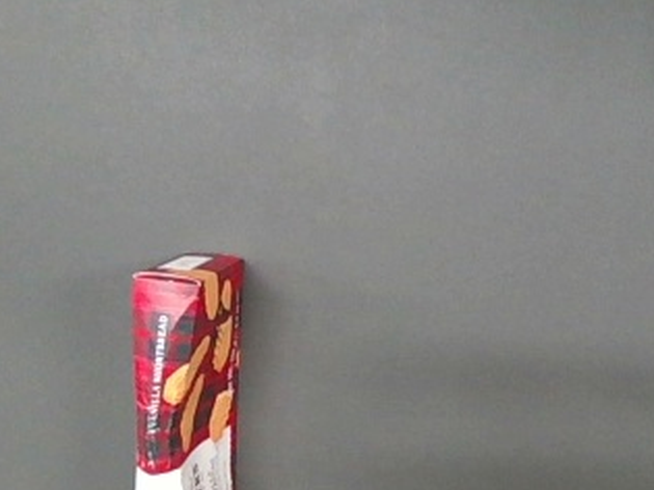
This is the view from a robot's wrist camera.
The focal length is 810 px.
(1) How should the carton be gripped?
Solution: Gently, by its sides, without crushing
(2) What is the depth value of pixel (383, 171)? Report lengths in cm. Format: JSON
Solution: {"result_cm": 52.4}
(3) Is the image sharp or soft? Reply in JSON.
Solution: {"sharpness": "soft"}
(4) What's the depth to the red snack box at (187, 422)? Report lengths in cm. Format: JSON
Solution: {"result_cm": 46.2}
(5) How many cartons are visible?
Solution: There is one carton in view.
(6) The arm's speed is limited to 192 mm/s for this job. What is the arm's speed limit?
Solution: The arm's speed limit is 192 mm/s.
